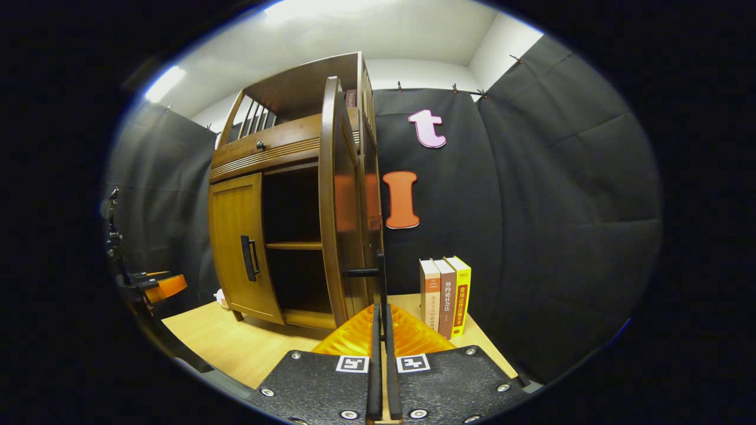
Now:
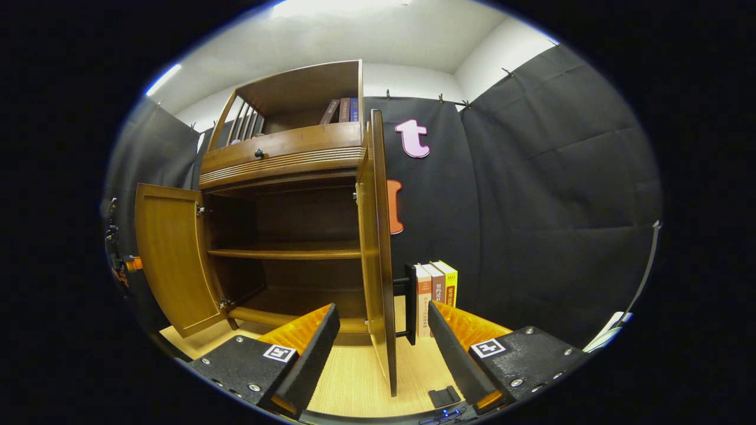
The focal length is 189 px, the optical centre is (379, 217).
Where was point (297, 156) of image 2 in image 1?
[296, 145]
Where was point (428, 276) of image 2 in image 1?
[437, 273]
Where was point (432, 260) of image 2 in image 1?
[446, 255]
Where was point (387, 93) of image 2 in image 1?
[399, 85]
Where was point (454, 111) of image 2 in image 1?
[470, 101]
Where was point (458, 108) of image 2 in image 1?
[474, 98]
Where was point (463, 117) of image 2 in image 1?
[480, 106]
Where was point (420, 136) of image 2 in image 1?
[435, 125]
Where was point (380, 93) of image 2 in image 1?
[391, 85]
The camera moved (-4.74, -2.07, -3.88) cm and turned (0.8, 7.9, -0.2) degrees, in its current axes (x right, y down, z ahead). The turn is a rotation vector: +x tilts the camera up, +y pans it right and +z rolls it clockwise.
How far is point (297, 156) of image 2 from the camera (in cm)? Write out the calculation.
Same point in image 1: (296, 145)
Lens distortion: too large to triangulate
Depth ≈ 36.9 cm
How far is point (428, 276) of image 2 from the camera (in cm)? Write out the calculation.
Same point in image 1: (437, 273)
Lens distortion: too large to triangulate
Depth ≈ 41.4 cm
